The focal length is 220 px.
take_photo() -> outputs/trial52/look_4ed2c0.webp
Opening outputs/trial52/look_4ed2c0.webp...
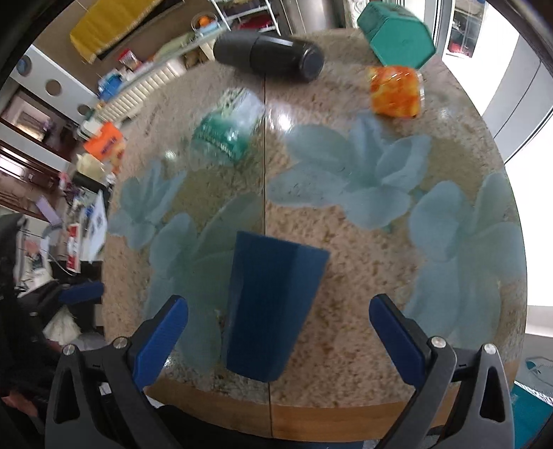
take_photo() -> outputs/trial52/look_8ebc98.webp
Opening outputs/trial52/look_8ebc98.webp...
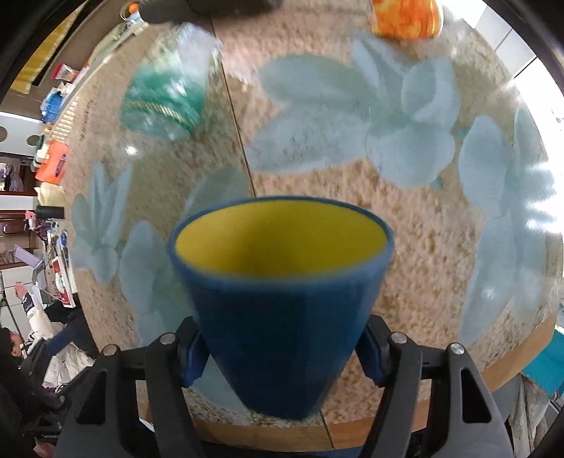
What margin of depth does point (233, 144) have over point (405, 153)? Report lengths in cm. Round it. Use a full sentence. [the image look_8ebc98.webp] Point (233, 144) is more remote from the camera than point (405, 153) by 2 cm.
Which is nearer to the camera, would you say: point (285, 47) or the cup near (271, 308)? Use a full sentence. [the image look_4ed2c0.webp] Of point (285, 47) and the cup near (271, 308), the camera is closer to the cup near (271, 308).
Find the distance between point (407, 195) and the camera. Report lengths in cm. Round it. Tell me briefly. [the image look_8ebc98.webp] The camera depth at point (407, 195) is 12 cm.
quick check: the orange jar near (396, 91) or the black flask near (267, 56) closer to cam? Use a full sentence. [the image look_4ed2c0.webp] Between the orange jar near (396, 91) and the black flask near (267, 56), the lens is nearest to the orange jar.
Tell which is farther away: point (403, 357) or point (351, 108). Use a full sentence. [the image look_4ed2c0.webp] In terms of distance to the camera, between point (403, 357) and point (351, 108) the larger belongs to point (351, 108).
